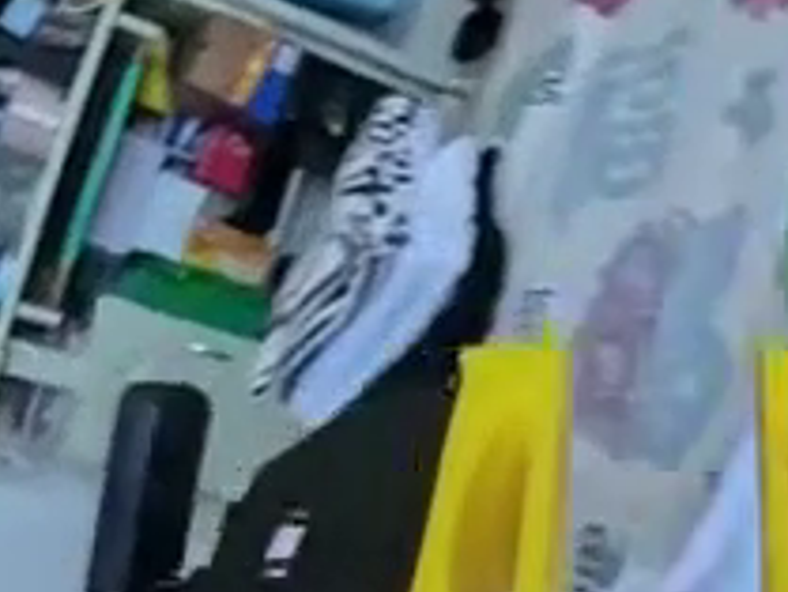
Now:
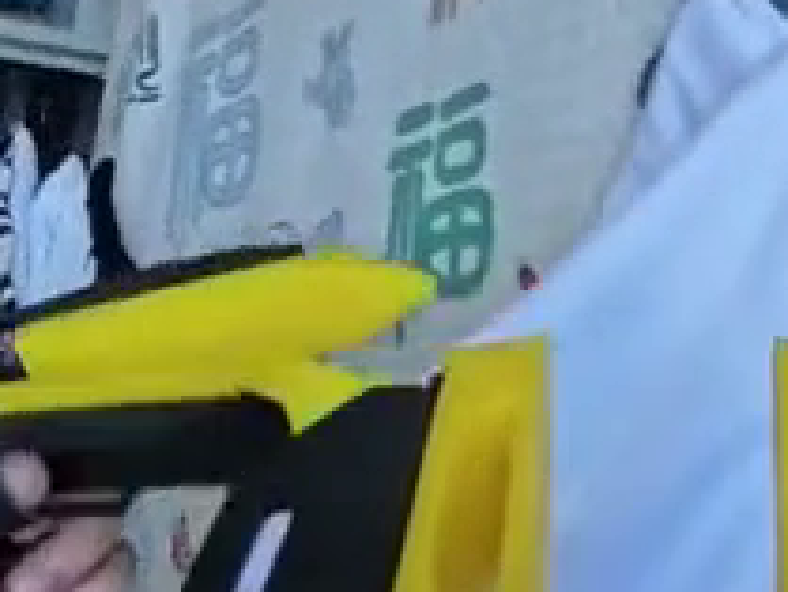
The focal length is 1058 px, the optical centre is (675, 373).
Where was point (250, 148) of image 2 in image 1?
[655, 153]
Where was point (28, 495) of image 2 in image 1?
moved
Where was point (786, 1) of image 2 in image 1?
out of view
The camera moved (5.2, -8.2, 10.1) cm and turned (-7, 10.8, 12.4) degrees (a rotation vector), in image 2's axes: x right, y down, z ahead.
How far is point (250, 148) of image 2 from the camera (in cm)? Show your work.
Match in image 1: (655, 153)
Lens distortion: too large to triangulate
Depth by eye ≈ 52.4 cm
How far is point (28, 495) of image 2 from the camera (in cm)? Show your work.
Match in image 1: it moved, so can't triangulate
Depth by eye ≈ 21.8 cm
